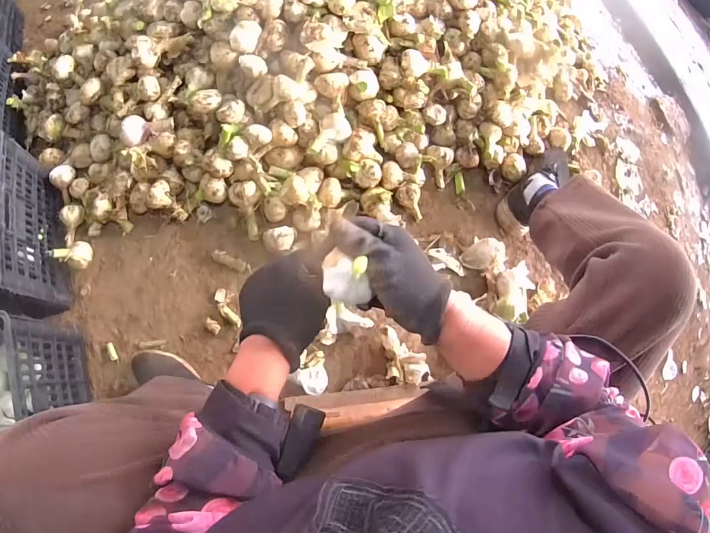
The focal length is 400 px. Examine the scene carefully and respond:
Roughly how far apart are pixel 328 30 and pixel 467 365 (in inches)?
21.96

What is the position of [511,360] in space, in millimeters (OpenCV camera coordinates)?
(143, 81, 335)

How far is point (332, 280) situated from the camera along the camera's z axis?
0.352 m

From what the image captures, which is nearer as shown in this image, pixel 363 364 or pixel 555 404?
pixel 555 404

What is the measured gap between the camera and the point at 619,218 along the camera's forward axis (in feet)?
1.565

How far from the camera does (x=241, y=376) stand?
332mm

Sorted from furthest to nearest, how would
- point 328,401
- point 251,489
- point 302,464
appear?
point 328,401 > point 302,464 > point 251,489

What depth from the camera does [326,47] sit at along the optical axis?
0.638 metres

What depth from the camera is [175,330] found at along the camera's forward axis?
64.9cm

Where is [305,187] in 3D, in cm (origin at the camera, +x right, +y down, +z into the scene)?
(-8.1, -13.3, 66.9)

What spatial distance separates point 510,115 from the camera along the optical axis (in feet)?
2.342

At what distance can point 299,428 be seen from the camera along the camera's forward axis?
34.3 cm

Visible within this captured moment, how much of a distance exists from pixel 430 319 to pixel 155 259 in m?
0.541

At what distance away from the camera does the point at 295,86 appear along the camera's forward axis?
0.632 meters

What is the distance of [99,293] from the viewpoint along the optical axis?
2.106 ft

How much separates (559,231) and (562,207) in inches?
1.92

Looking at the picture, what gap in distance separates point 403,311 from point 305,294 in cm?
9.1

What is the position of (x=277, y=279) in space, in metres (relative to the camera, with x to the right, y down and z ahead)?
(-0.072, 0.012, 0.371)

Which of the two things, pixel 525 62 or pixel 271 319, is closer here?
pixel 271 319

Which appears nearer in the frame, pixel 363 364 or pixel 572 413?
pixel 572 413

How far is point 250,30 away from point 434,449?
0.659 metres

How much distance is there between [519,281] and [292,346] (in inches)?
21.55

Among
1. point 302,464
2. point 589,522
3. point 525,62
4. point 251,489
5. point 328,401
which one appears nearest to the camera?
point 589,522
